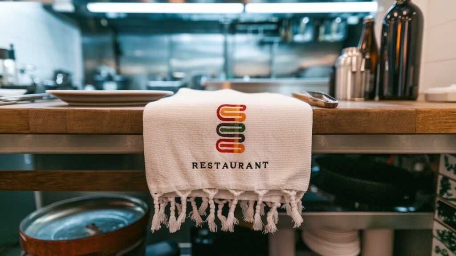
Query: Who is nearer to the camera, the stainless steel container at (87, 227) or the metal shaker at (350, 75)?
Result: stainless steel container
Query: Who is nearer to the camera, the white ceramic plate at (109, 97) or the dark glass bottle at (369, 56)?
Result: white ceramic plate
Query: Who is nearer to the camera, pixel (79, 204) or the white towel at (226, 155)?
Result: white towel at (226, 155)
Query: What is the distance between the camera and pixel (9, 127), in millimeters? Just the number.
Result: 583
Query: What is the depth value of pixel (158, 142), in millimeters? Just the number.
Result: 567
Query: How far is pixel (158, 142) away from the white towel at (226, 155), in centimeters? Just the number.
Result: 13.0
